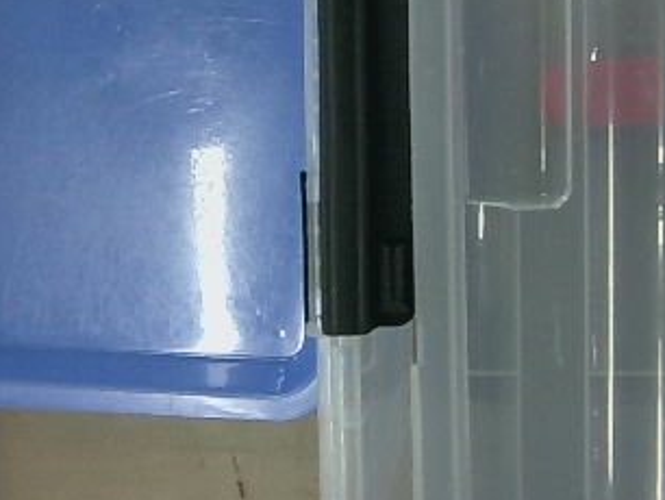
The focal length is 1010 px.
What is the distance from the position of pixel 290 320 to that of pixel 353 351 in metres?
0.18

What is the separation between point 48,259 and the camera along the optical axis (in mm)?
535

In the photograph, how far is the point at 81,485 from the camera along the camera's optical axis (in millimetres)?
557

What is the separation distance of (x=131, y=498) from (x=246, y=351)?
0.10 metres

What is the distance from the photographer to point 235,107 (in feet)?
1.68

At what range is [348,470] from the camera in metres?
0.36

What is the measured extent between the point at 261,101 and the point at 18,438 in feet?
0.72

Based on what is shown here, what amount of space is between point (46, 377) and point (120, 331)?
4.1cm

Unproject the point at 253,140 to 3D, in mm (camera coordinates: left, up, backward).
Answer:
(40, 56, -512)

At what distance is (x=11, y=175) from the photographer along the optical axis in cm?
52.8

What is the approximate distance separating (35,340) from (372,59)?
0.29m

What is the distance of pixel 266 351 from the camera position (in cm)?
53.2

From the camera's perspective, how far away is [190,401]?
51.9cm

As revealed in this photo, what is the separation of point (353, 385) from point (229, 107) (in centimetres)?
20.7

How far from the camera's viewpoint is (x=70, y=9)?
0.51 metres

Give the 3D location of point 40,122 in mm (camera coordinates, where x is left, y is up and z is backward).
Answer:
(148, 65, -522)

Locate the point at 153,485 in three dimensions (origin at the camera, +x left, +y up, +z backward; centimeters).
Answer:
(9.3, -12.3, -55.3)

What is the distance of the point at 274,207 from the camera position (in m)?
0.52
